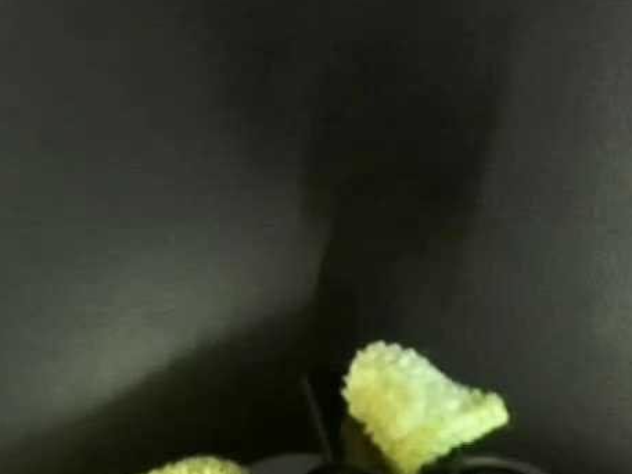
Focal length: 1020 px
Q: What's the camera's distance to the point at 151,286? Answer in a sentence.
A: Seen from the camera, the point at 151,286 lies at a depth of 0.179 m.
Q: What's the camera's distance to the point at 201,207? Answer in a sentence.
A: Seen from the camera, the point at 201,207 lies at a depth of 0.174 m.
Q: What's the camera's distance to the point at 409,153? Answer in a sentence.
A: Seen from the camera, the point at 409,153 lies at a depth of 0.170 m.
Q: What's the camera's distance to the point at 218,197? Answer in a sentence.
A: Seen from the camera, the point at 218,197 lies at a depth of 0.173 m.
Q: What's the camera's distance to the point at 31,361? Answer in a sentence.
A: Seen from the camera, the point at 31,361 lies at a depth of 0.184 m.
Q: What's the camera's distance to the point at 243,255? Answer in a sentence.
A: Seen from the camera, the point at 243,255 lies at a depth of 0.176 m.
